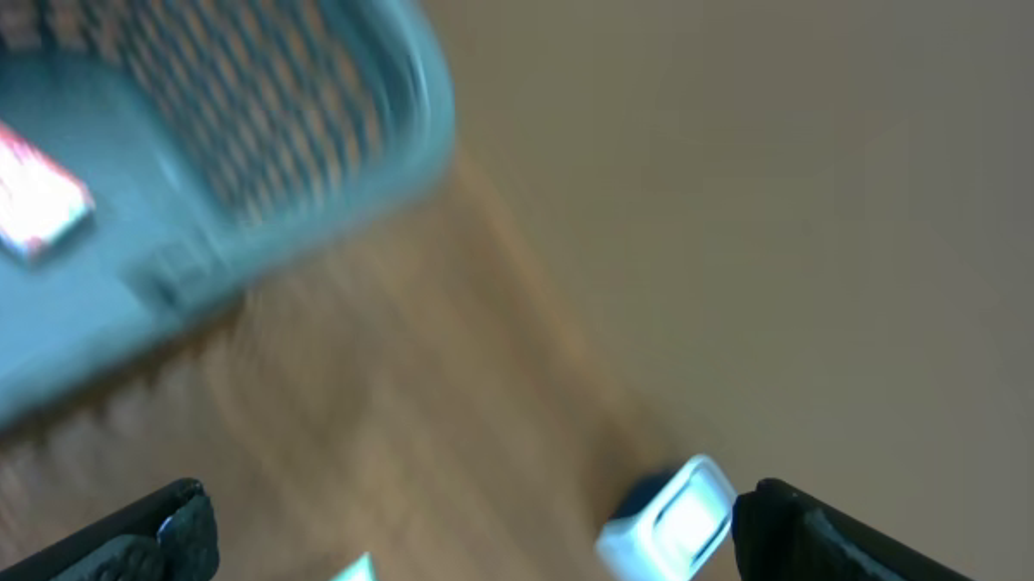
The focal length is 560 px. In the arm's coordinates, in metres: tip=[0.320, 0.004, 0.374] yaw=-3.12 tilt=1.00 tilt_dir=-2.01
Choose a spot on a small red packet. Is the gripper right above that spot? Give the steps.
Small red packet: at (9, 188)
Where the gripper would land: (166, 532)
Gap right in the image: about -0.138 m
Gap up in the image: about 0.201 m
Image right, in the arm's axes = (cos(yaw), sin(yaw)) = (cos(-3.12), sin(-3.12)) = (-1.000, -0.022)
Image up, in the arm's axes = (-sin(yaw), cos(yaw)) = (0.022, -1.000)
Move = gap right * image right + gap up * image up = -0.138 * (-1.000, -0.022) + 0.201 * (0.022, -1.000) = (0.142, -0.198) m
Goal = tip + move = (0.320, 0.004) + (0.142, -0.198) = (0.462, -0.194) m
Distance to move = sqrt(0.142^2 + (-0.198)^2) = 0.244 m
Lined up (within 0.02 m)? 0.244 >= 0.02, so no
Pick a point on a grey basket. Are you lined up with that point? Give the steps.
Grey basket: at (247, 119)
Where the gripper would land: (166, 532)
Gap right in the image: about -0.021 m, ignoring height (the point only appears right of the landing spot because of the viewpoint)
Gap up in the image: about 0.253 m
Image right, in the arm's axes = (cos(yaw), sin(yaw)) = (cos(-3.12), sin(-3.12)) = (-1.000, -0.022)
Image up, in the arm's axes = (-sin(yaw), cos(yaw)) = (0.022, -1.000)
Move = gap right * image right + gap up * image up = -0.021 * (-1.000, -0.022) + 0.253 * (0.022, -1.000) = (0.027, -0.253) m
Goal = tip + move = (0.320, 0.004) + (0.027, -0.253) = (0.347, -0.249) m
Distance to move = sqrt(0.027^2 + (-0.253)^2) = 0.254 m
Lined up (within 0.02 m)? 0.254 >= 0.02, so no
